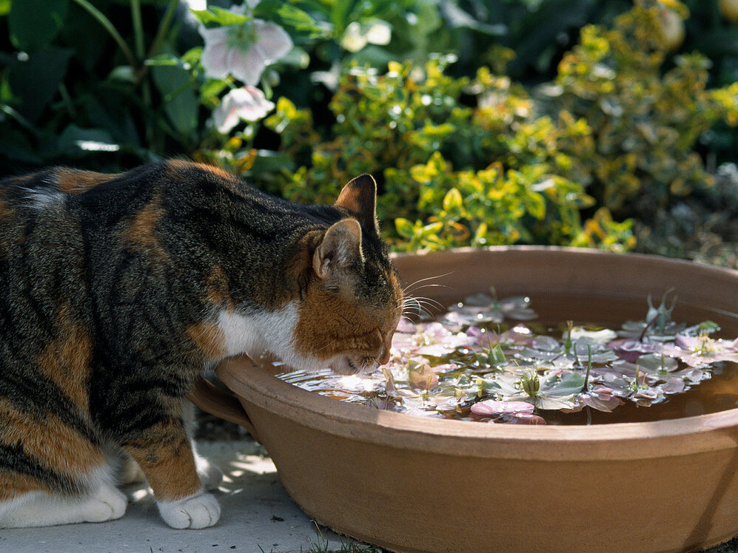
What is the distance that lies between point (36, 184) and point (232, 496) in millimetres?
1201

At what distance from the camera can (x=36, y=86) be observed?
355cm

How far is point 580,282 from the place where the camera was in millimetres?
3102

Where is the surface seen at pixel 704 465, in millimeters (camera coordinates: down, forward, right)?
(454, 1785, 806)

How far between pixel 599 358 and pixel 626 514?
27.7 inches

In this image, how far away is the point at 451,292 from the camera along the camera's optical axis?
313cm

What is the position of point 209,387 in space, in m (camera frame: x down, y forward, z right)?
(0.36, 2.46, -0.52)

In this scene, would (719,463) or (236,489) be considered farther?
(236,489)

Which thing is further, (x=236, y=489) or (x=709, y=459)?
(x=236, y=489)

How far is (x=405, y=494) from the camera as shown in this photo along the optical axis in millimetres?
1925

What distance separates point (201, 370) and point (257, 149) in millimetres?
2126

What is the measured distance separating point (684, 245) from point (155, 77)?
3.23 m

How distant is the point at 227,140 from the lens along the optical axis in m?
3.82

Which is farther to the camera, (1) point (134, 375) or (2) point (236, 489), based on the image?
(2) point (236, 489)

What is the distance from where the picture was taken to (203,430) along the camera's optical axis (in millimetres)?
3256

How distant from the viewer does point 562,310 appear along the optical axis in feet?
9.66

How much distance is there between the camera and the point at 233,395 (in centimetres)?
257

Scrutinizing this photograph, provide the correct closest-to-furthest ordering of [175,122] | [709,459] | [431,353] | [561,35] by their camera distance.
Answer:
[709,459], [431,353], [175,122], [561,35]

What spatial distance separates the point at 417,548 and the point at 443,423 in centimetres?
45

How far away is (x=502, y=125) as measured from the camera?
4.24 m

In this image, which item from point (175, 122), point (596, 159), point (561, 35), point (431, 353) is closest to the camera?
point (431, 353)

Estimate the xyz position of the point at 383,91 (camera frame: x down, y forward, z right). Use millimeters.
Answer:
(-934, 3775, 75)

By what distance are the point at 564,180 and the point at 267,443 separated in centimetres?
229
